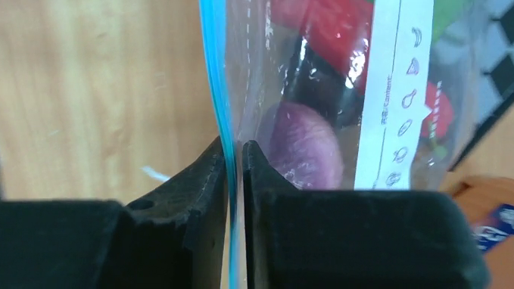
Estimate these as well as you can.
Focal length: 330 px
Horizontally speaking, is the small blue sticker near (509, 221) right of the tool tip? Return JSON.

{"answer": true}

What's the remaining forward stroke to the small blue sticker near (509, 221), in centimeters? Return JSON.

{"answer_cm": 1.9}

